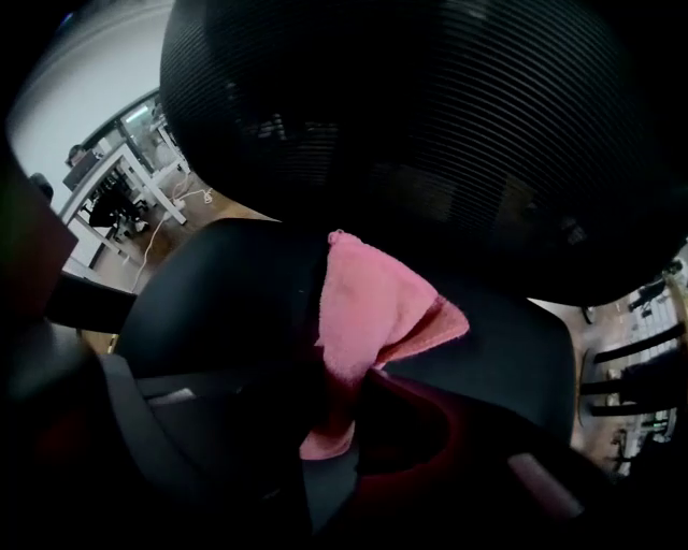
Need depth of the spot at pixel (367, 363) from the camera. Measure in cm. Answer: About 9.3 centimetres.
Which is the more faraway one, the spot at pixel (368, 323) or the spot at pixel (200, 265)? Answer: The spot at pixel (200, 265).
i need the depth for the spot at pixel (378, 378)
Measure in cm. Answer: About 7.8 centimetres.
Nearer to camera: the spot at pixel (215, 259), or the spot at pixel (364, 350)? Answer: The spot at pixel (364, 350).
